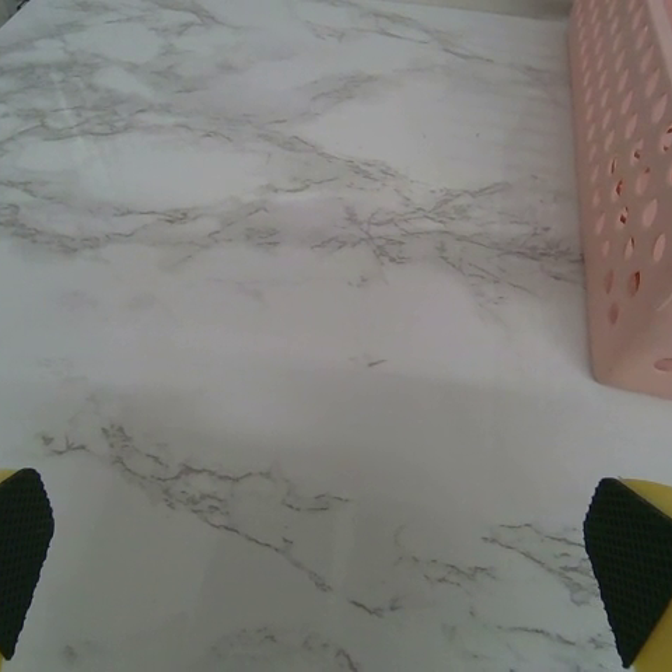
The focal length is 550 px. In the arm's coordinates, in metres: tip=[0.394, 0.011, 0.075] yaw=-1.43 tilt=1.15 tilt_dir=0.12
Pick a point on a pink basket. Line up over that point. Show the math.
Pink basket: at (671, 244)
Where the gripper would land: (308, 589)
Error right in the picture ≈ 0.093 m
Error up in the picture ≈ 0.075 m
Picture right, in the arm's axes = (cos(yaw), sin(yaw)) = (cos(-1.43), sin(-1.43)) = (0.140, -0.990)
Picture up, in the arm's axes = (-sin(yaw), cos(yaw)) = (0.990, 0.140)
Move = error right × picture right + error up × picture up = 0.093 × (0.140, -0.990) + 0.075 × (0.990, 0.140) = (0.087, -0.082) m
New position = tip + move = (0.394, 0.011) + (0.087, -0.082) = (0.481, -0.071) m
Distance to move = √(0.087² + (-0.082)²) = 0.120 m
Lined up to begin with (within 0.02 m)? 0.120 ≥ 0.02, so no
